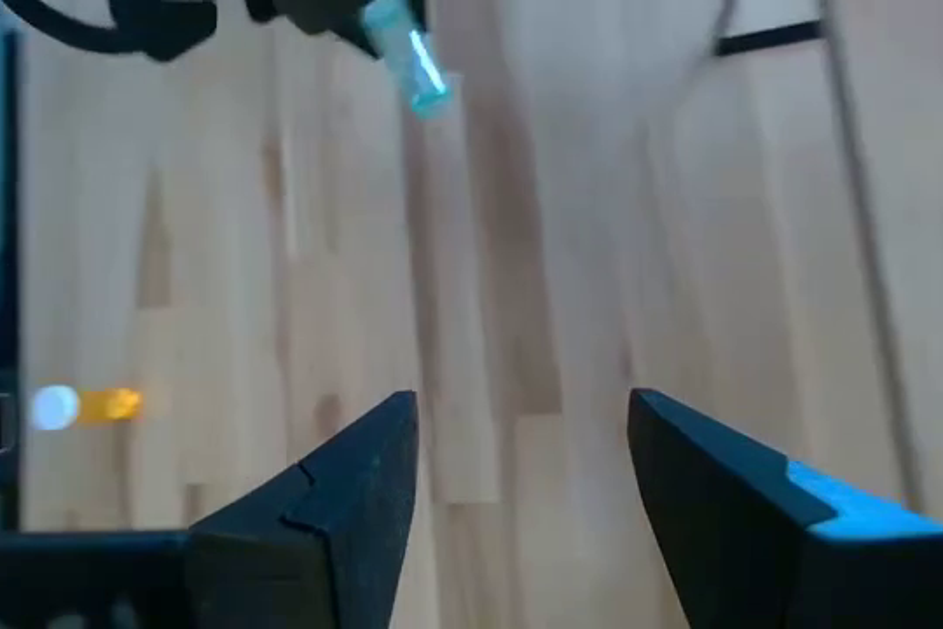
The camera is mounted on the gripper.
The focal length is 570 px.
how to center the jaws on the white cap? left or right, up or down, how much
Report lengths in mm. Answer in a sentence.
Relative to where the gripper currently aims, the white cap lies 271 millimeters left and 119 millimeters down.
How far ahead, along the approach direction, is the white cap from the gripper fingers (mm)? Answer in a sentence.
Along the tool axis, the white cap sits beyond the tool tip by 203 millimeters.
